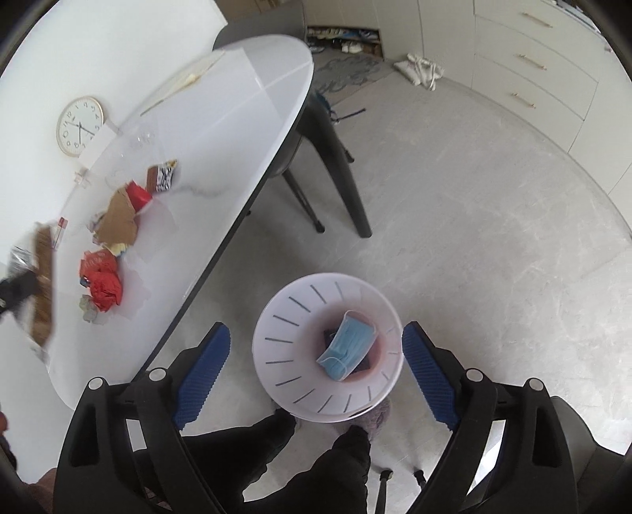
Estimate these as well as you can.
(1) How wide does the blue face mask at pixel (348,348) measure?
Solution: approximately 7.8 cm
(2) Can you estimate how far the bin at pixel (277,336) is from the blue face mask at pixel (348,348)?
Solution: approximately 16.7 cm
